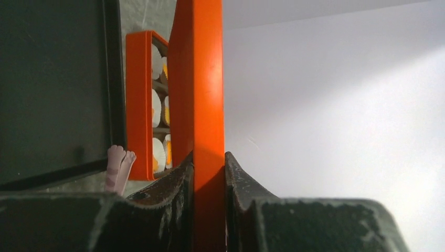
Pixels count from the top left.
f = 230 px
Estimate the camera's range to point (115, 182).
Point (115, 182) sits about 38.5 cm away.
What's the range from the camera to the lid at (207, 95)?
Around 11.4 cm.
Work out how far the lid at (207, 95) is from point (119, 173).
About 34.8 cm.
